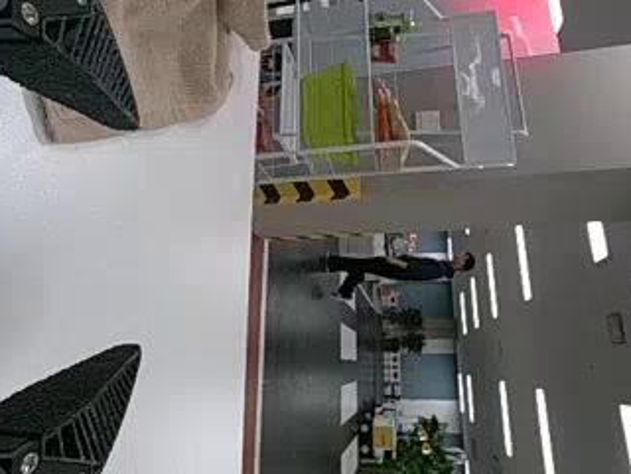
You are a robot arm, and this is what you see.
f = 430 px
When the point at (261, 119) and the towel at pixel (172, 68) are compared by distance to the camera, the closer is the towel at pixel (172, 68).
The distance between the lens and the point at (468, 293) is 9.79m.
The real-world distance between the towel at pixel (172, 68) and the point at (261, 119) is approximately 1.35m.
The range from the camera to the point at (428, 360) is 10.21m.
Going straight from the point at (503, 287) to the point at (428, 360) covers 3.58m.
